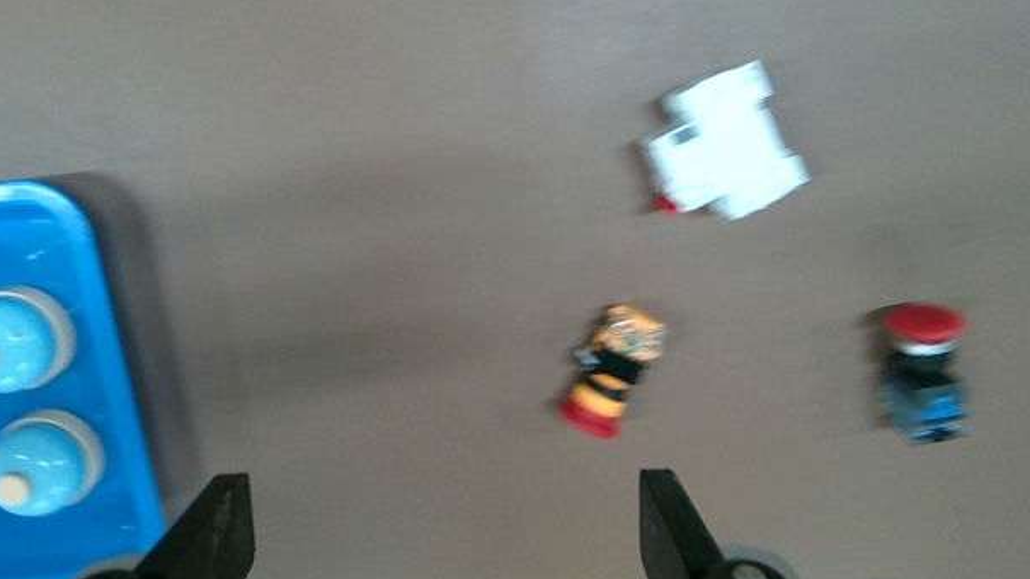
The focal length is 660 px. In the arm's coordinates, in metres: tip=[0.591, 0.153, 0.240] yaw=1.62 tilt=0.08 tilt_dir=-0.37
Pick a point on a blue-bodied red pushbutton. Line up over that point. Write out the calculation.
Blue-bodied red pushbutton: at (925, 370)
Spot straight below the gripper: (480, 265)
Error right in the image ≈ 0.261 m
Error up in the image ≈ -0.060 m
Image right, in the arm's axes = (cos(yaw), sin(yaw)) = (cos(1.62), sin(1.62)) = (-0.049, 0.999)
Image up, in the arm's axes = (-sin(yaw), cos(yaw)) = (-0.999, -0.049)
Move = error right * image right + error up * image up = 0.261 * (-0.049, 0.999) + (-0.060) * (-0.999, -0.049) = (0.047, 0.264) m
Target = tip + move = (0.591, 0.153) + (0.047, 0.264) = (0.638, 0.417) m
Length of the move = sqrt(0.047^2 + 0.264^2) = 0.268 m
Lined up before the move (within 0.02 m)? 0.268 >= 0.02, so no
